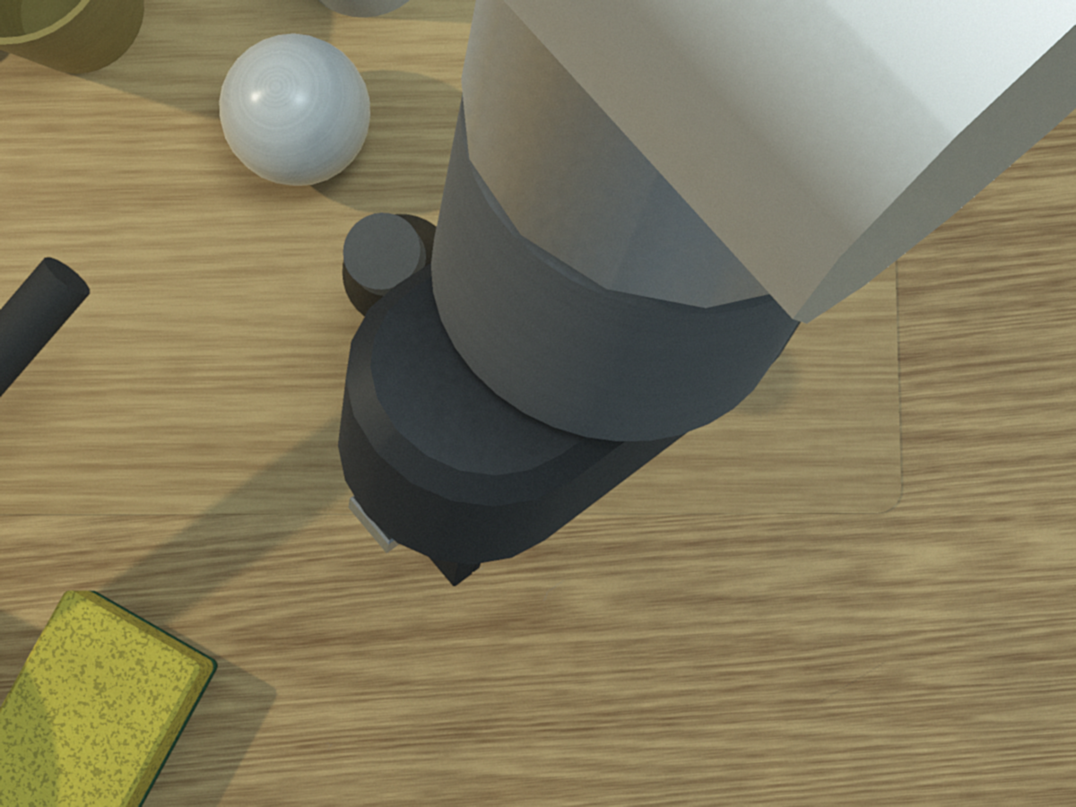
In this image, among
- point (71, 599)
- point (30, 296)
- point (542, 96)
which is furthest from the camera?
point (71, 599)

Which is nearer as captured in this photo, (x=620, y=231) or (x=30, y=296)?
(x=620, y=231)

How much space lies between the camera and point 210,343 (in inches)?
27.91

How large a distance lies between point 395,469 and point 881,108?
0.148 m

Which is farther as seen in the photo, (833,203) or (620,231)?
(620,231)

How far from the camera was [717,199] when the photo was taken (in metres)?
0.183

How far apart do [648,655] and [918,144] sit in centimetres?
53.7

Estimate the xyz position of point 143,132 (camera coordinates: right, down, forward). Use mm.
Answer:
(-187, -129, 725)

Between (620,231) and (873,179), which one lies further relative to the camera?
(620,231)

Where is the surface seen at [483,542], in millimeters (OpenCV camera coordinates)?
(-11, 27, 299)

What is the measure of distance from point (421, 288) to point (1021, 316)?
0.447 m

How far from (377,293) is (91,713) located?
0.233 m

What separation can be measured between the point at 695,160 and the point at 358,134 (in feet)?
1.675

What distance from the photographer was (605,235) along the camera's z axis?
230mm

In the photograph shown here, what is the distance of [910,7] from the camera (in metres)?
0.151

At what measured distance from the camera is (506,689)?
0.678m

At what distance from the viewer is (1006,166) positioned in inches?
9.04

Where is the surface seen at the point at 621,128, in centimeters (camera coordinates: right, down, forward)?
(1.1, -3.5, 19.2)

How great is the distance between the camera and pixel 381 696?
683 mm

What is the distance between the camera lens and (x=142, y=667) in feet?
2.183

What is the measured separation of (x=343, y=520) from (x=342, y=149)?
0.546 feet

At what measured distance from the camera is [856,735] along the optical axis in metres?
0.661

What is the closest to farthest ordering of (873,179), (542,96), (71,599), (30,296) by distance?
(873,179)
(542,96)
(30,296)
(71,599)
